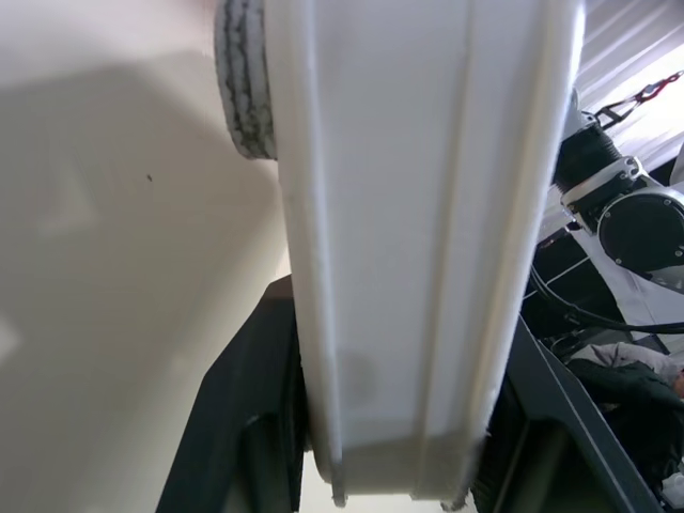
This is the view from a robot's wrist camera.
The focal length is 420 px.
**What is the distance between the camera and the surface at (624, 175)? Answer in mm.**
290 millimetres

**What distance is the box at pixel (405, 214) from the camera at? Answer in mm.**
56 millimetres

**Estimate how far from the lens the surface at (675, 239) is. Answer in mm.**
273 millimetres

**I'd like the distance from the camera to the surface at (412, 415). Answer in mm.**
62 millimetres

